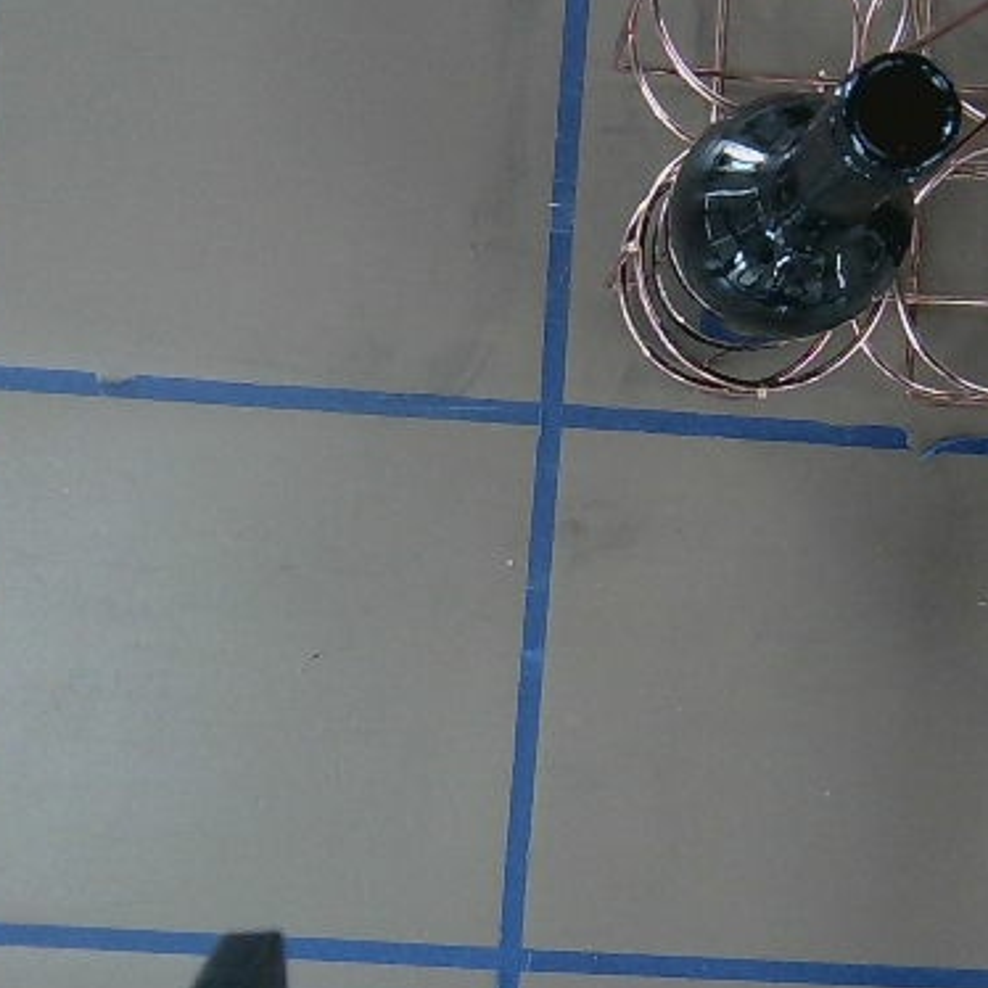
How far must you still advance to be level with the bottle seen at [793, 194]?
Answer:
about 173 mm
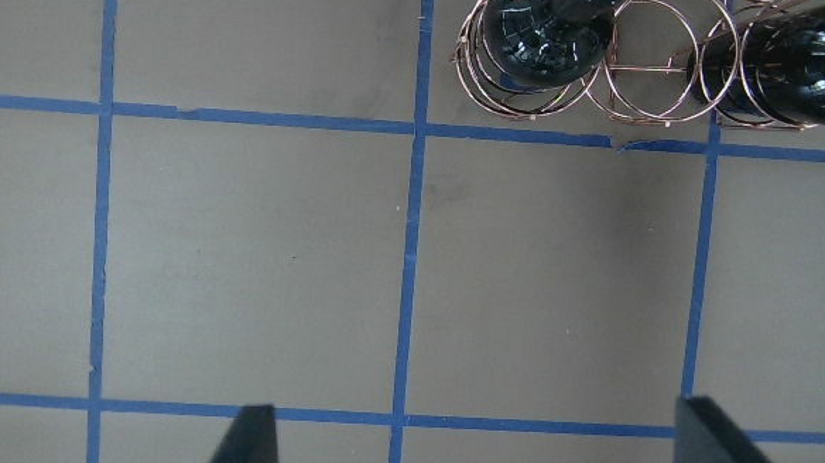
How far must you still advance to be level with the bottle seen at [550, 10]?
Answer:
about 177 mm
